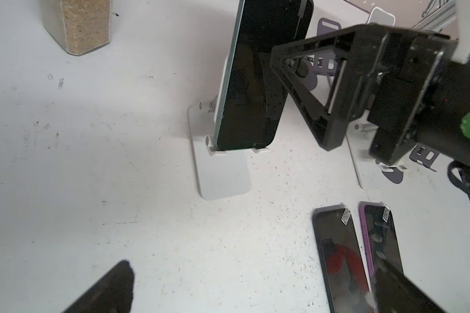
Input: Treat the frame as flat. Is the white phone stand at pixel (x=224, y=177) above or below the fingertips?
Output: Above.
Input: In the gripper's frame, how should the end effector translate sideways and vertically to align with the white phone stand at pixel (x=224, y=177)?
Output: Left: 2.9 centimeters, down: 9.3 centimeters.
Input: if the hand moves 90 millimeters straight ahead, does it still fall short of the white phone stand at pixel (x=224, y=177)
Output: Yes.
